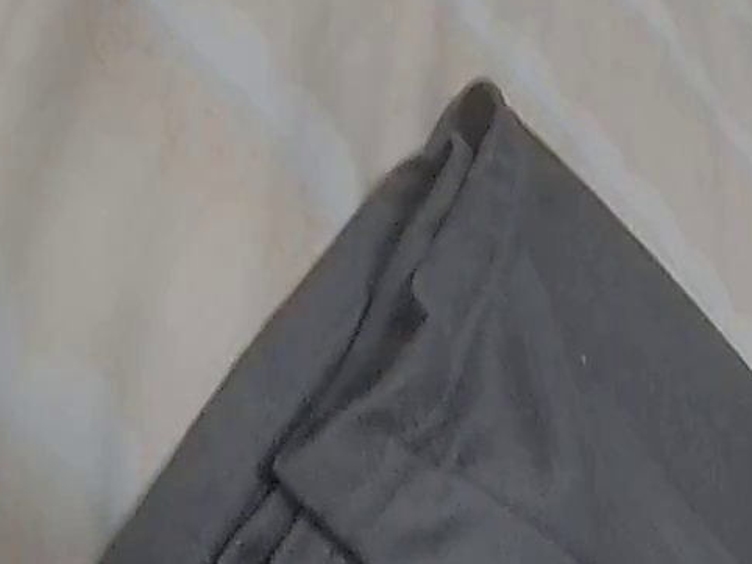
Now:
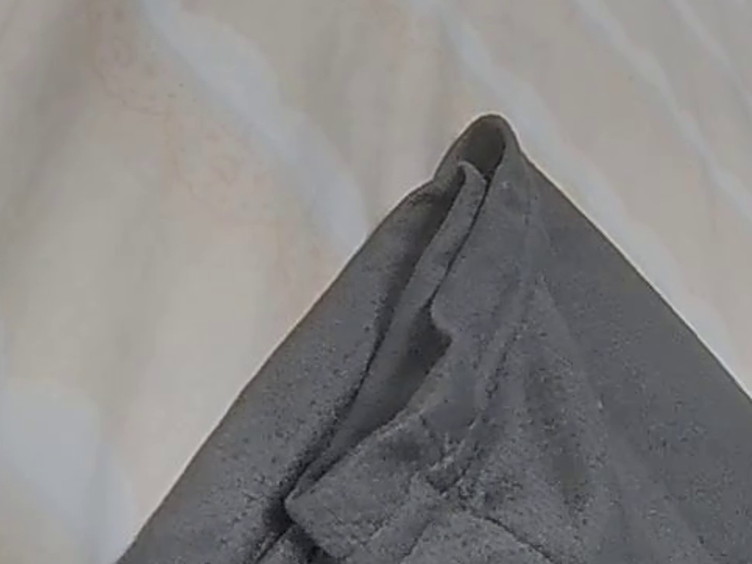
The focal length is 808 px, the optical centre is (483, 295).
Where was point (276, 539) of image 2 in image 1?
[267, 495]
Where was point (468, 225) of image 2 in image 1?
[453, 197]
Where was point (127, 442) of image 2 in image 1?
[133, 409]
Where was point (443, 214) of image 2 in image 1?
[431, 185]
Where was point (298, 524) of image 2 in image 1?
[285, 484]
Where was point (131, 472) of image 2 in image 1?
[138, 436]
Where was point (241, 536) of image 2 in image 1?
[237, 490]
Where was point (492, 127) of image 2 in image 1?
[482, 94]
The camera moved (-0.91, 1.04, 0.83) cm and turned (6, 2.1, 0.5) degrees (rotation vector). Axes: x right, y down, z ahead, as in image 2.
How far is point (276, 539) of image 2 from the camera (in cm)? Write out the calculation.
In image 1: (267, 495)
Lens distortion: too large to triangulate
Depth ~ 12.1 cm
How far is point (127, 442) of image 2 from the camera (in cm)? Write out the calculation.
In image 1: (133, 409)
Lens distortion: too large to triangulate
Depth ~ 11.1 cm
